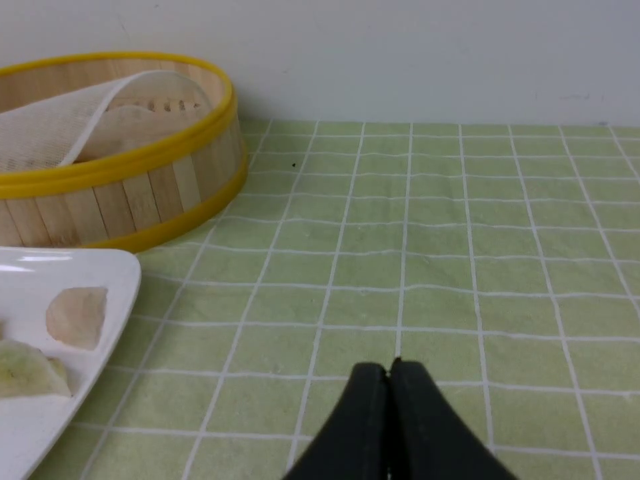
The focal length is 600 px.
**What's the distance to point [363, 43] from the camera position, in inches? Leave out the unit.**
23.2

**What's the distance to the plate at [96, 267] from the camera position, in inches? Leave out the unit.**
15.7

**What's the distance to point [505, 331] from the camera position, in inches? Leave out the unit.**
13.6

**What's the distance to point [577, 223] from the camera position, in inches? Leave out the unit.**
17.5

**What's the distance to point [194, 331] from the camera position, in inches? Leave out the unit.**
14.3

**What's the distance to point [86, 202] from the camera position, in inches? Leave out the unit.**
16.4

